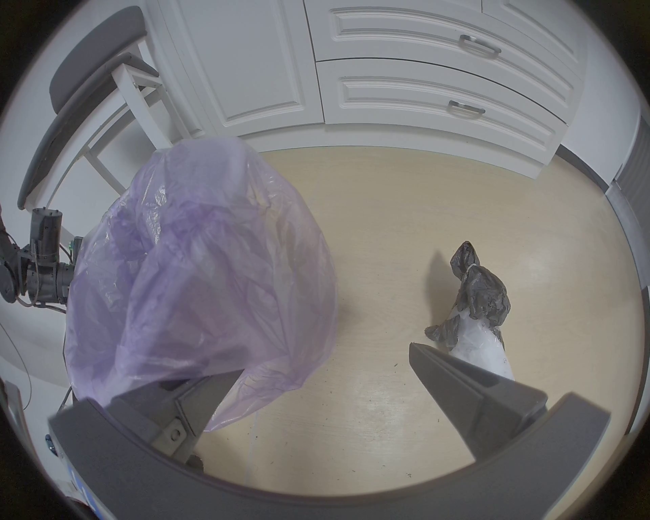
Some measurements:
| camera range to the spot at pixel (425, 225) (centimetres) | 33.1 |
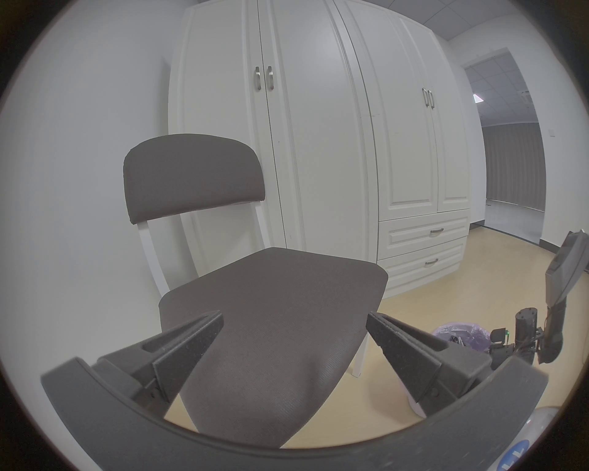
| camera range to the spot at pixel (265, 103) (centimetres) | 46.1 |
